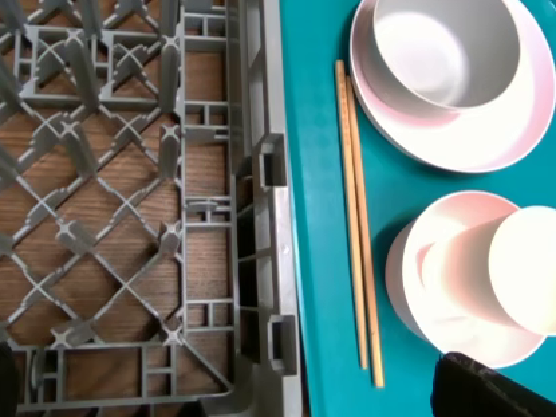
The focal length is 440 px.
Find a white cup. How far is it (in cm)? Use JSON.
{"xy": [513, 270], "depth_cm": 25.4}
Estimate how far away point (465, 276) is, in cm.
26.6
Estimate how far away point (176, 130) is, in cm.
23.0
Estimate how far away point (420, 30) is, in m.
0.371
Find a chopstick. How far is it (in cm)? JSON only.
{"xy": [350, 87], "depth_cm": 35.2}
